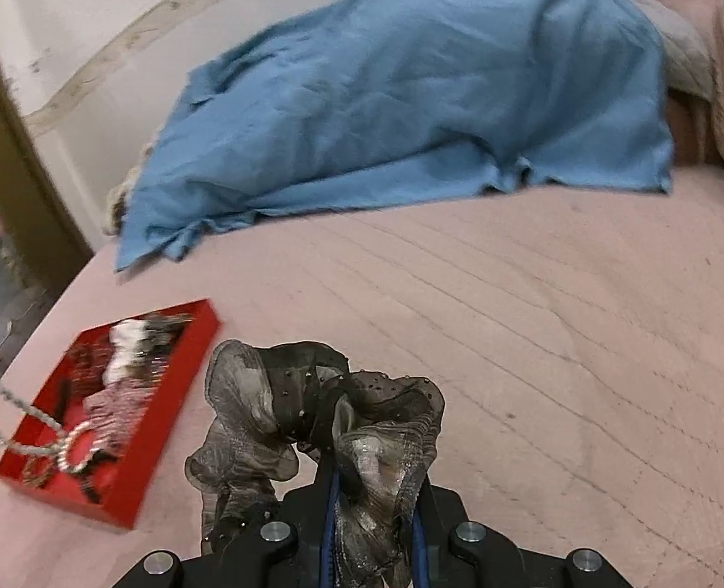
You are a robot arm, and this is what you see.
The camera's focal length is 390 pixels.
Q: In this image, is pixel (547, 196) over 30 centimetres away from the camera?
A: Yep.
Q: In this image, is pixel (36, 330) over 30 centimetres away from the camera?
A: Yep.
Q: In this image, is pixel (265, 537) over 9.3 centimetres away from the camera?
A: Nope.
Q: In this image, is pixel (445, 571) over 3 centimetres away from the camera?
A: Yep.
Q: In this image, is pixel (547, 65) over 20 centimetres away from the camera?
A: Yep.
Q: In this image, is pixel (407, 260) over 91 centimetres away from the camera?
A: Nope.
Q: Please report the distance between the lens and pixel (72, 465). [cm] Leave out the unit.
A: 26.6
